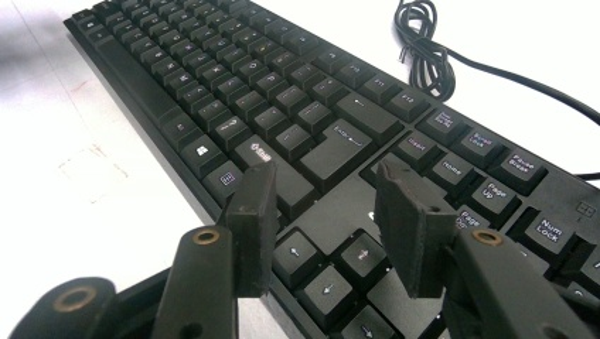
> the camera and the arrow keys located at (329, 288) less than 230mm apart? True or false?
True.
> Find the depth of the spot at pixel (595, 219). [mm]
The spot at pixel (595, 219) is at a depth of 119mm.
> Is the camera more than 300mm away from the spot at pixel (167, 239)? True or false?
False.
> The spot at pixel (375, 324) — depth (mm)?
Along the camera's viewing axis, the spot at pixel (375, 324) is 104mm out.
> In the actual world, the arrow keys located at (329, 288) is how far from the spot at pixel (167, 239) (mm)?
Between the arrow keys located at (329, 288) and the spot at pixel (167, 239), the distance is 84mm.
